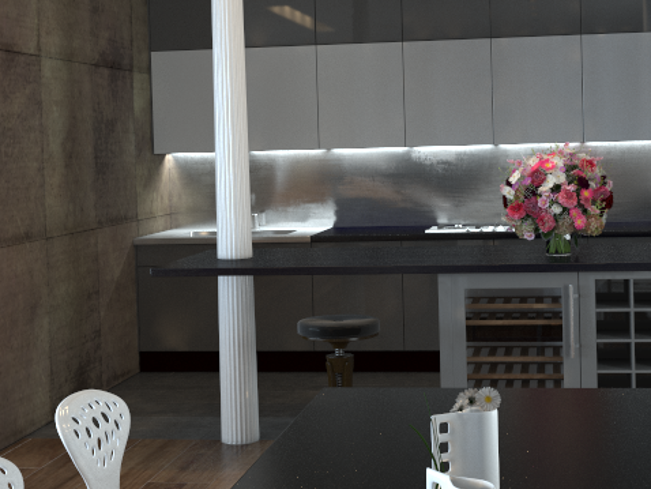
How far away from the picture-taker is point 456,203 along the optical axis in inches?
336

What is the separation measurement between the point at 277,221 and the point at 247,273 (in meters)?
3.11

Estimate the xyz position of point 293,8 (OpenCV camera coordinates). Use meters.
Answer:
(-0.22, -1.62, 8.25)

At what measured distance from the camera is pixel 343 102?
8239mm

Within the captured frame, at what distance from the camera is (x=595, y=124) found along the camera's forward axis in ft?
26.0

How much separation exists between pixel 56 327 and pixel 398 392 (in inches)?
142

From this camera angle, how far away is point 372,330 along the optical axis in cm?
550

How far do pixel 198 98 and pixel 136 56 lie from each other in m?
0.52

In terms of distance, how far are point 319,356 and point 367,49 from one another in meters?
2.09

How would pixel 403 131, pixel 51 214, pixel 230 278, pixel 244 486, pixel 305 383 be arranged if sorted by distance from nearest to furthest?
pixel 244 486 < pixel 230 278 < pixel 51 214 < pixel 305 383 < pixel 403 131

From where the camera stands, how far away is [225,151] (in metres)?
6.09

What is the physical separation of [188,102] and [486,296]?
141 inches

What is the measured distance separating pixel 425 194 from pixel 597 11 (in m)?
1.75

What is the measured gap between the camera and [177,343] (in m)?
8.17

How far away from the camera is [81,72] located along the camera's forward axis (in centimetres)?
727

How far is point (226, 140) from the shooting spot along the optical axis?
19.9 ft

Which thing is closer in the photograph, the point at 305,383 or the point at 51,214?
the point at 51,214

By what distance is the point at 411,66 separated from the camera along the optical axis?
8.13 m

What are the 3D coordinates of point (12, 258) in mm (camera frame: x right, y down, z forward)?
(-1621, 67, 6367)

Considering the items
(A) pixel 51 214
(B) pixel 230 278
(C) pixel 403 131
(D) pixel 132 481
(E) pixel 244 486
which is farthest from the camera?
(C) pixel 403 131

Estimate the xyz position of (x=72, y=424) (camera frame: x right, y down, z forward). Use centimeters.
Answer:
(-66, 47, 322)

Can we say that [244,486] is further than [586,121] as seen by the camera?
No

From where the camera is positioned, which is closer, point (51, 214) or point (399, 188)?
point (51, 214)
